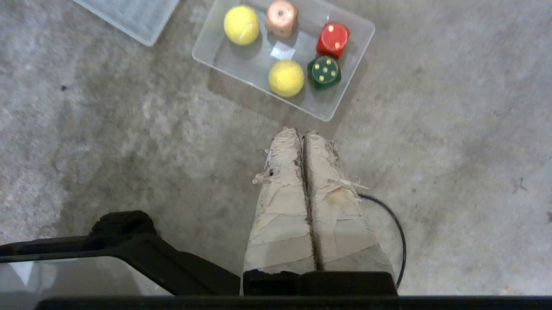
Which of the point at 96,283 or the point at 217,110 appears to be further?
the point at 217,110

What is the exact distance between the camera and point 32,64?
57.4 cm

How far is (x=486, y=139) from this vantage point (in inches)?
20.42

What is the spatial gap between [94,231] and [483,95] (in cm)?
73.4

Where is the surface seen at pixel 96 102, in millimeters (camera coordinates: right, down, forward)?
(-368, -111, 568)

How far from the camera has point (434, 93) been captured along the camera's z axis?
0.52 m

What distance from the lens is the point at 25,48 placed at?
573mm

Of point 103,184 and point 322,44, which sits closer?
point 322,44

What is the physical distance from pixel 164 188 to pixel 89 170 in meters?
0.17

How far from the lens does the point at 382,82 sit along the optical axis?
523mm

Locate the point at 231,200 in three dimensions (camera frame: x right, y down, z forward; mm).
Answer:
(-89, 89, 558)

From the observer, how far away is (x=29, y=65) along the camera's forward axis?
22.62 inches

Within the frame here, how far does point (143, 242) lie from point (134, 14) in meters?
0.45

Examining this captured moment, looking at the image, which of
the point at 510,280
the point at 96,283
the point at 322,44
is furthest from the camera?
the point at 510,280

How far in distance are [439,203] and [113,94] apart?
682 millimetres

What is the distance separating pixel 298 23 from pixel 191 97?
0.25 metres

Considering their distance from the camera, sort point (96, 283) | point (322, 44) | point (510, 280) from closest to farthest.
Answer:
point (96, 283), point (322, 44), point (510, 280)

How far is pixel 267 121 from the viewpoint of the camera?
54.4 cm

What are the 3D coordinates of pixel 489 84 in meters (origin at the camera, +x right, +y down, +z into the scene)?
(0.401, -0.136, 0.512)

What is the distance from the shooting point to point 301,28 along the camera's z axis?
0.53 m

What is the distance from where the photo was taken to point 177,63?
1.806ft

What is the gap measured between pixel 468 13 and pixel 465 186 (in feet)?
1.06
